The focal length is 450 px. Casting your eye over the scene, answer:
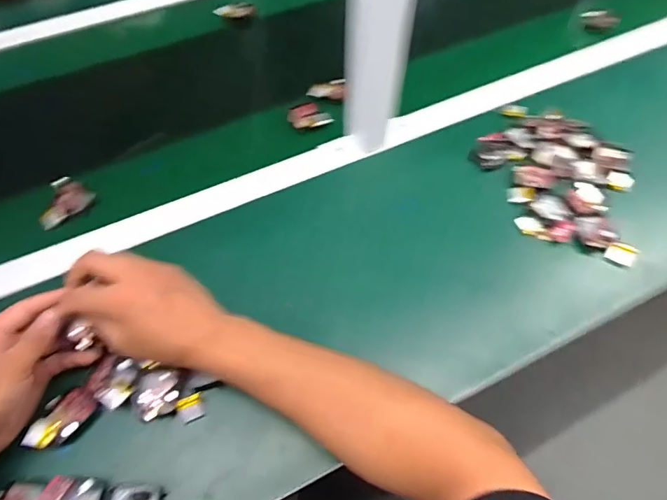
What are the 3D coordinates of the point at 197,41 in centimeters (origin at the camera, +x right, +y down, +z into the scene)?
(-22.3, -34.2, 74.6)

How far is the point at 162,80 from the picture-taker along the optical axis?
82.8cm

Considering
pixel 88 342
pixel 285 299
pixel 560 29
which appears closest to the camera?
pixel 88 342

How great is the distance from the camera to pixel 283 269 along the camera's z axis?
0.57 m

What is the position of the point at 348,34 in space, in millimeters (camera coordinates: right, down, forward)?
(16, -219, 463)

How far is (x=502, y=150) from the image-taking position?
0.56 metres

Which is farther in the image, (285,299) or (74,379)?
(285,299)

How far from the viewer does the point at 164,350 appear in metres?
0.37

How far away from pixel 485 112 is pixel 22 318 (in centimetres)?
56.6

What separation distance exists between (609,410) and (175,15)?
1.29 metres

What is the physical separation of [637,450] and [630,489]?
0.09m

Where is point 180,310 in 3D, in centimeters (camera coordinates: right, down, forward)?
(-12.4, 4.9, 36.9)

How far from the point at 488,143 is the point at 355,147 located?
16.9 centimetres

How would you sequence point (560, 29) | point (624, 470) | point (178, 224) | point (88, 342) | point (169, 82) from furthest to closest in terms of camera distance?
point (624, 470)
point (169, 82)
point (560, 29)
point (178, 224)
point (88, 342)

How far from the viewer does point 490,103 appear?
0.61m

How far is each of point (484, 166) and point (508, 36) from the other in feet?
0.99

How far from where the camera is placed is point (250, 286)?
0.56m

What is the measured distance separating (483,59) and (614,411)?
92.6 cm

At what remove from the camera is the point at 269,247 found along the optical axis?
559 millimetres

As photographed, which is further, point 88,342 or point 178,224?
point 178,224

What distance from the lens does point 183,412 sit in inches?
15.91

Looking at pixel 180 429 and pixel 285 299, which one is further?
pixel 285 299

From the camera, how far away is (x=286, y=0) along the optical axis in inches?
31.30
